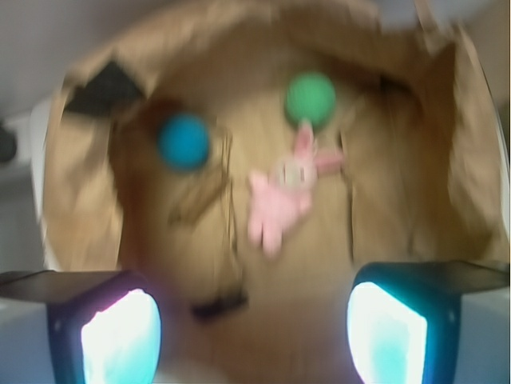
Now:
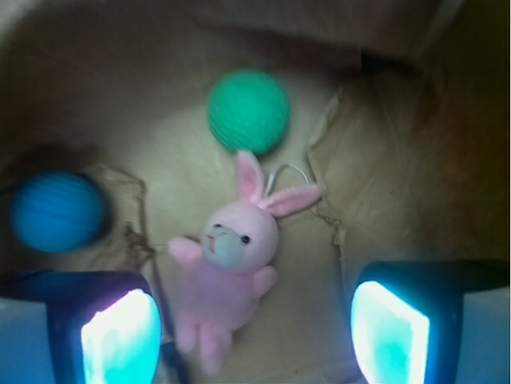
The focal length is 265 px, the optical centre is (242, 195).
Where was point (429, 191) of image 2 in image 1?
[411, 170]
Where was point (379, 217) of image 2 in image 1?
[377, 182]
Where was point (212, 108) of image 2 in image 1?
[292, 93]
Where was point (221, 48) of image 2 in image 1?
[299, 58]
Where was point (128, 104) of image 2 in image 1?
[233, 82]
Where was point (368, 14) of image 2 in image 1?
[391, 59]
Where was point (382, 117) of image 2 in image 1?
[388, 119]
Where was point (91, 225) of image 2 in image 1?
[204, 150]
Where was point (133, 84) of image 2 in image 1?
[241, 70]
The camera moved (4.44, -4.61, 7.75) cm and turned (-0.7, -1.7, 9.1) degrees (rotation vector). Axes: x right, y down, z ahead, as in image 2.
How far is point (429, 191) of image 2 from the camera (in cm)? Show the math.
In image 1: (411, 170)
Lens distortion: too large to triangulate
Estimated depth ≈ 14.1 cm
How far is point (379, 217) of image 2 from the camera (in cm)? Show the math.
In image 1: (377, 182)
Lens distortion: small
Without the rotation = (377, 182) rotated by (0.7, 1.7, -9.1) degrees = (383, 156)
Disparity in y = 156 - 217 = -61 px
Pixels from centre = 156 - 195 = -39 px
Depth = (focal length * move down - pixels from centre * move ahead) / disparity = (265 * (-4.61) - (-39) * 7.75) / (-61) = (-1221.65 - (-302.25)) / (-61) = -919.4 / (-61) = 15.1 cm
